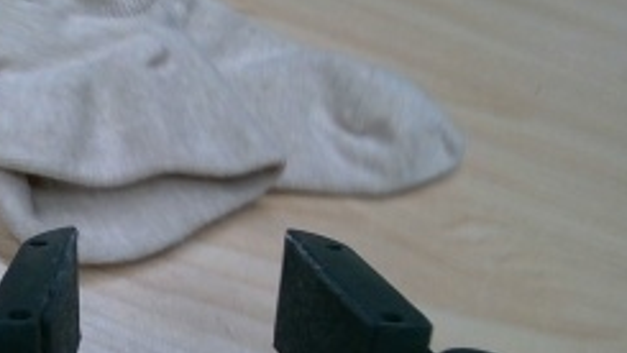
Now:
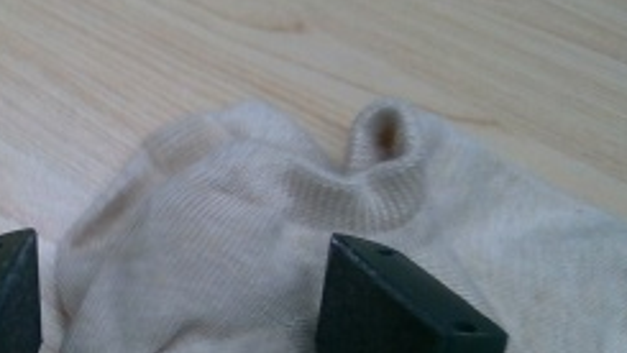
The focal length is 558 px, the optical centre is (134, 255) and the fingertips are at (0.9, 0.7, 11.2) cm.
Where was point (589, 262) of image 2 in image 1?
[294, 65]
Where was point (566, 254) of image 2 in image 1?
[280, 63]
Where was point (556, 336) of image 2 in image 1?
[275, 108]
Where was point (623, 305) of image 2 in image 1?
[318, 88]
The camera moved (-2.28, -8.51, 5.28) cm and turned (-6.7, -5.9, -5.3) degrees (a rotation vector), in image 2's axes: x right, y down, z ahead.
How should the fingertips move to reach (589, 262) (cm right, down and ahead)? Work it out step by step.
In image 1: (294, 65)
Lens distortion: small
Corrected for the turn = (294, 65) rotated by (6.7, 5.9, 5.3) degrees = (390, 0)
Disparity in y = 0 - 262 = -262 px
Pixels from centre = 0 - 255 = -255 px
Depth = (focal length * move down - pixels from centre * move ahead) / disparity = (558 * (-8.51) - (-255) * 5.28) / (-262) = (-4748.58 - (-1346.4)) / (-262) = -3402.18 / (-262) = 13.0 cm
Right of the camera = (x - centre x) * depth / focal length = (589 - 134) * 13.0 / 558 = 10.6 cm
Down from the camera = (y - centre y) * depth / focal length = (262 - 255) * 13.0 / 558 = 0.2 cm
Offset = (right, down, depth) - fingertips = (10.6, 0.2, 13.0) - (0.9, 0.7, 11.2) = (9.7, -0.5, 1.8) cm
Between the fingers? no
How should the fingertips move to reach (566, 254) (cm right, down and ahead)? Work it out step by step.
In image 1: (280, 63)
Lens distortion: small
Corrected for the turn = (280, 63) rotated by (6.7, 5.9, 5.3) degrees = (374, -3)
Disparity in y = -3 - 254 = -257 px
Pixels from centre = -3 - 255 = -258 px
Depth = (focal length * move down - pixels from centre * move ahead) / disparity = (558 * (-8.51) - (-258) * 5.28) / (-257) = (-4748.58 - (-1362.24)) / (-257) = -3386.34 / (-257) = 13.2 cm
Right of the camera = (x - centre x) * depth / focal length = (566 - 134) * 13.2 / 558 = 10.2 cm
Down from the camera = (y - centre y) * depth / focal length = (254 - 255) * 13.2 / 558 = 0.0 cm
Offset = (right, down, depth) - fingertips = (10.2, 0.0, 13.2) - (0.9, 0.7, 11.2) = (9.3, -0.7, 2.0) cm
Between the fingers? no
